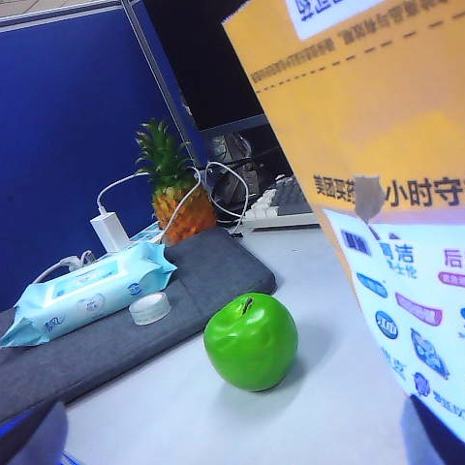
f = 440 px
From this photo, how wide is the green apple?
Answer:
0.078 metres
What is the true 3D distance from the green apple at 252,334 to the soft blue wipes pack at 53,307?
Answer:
0.347 metres
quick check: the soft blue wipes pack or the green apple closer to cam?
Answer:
The green apple
